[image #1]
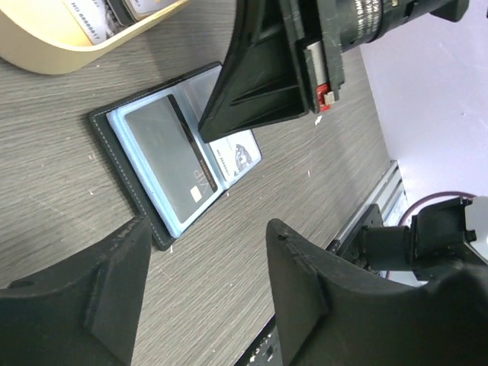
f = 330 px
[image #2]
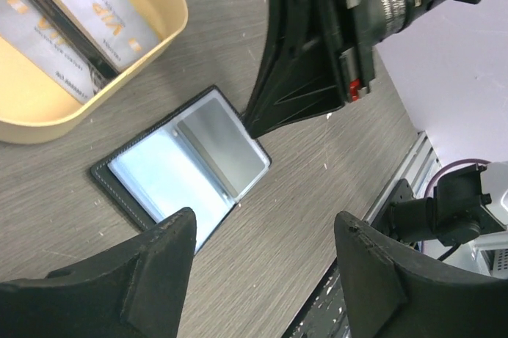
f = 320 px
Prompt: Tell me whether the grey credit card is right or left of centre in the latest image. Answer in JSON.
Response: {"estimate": "left"}

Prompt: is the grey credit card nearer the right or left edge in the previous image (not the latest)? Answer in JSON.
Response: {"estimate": "left"}

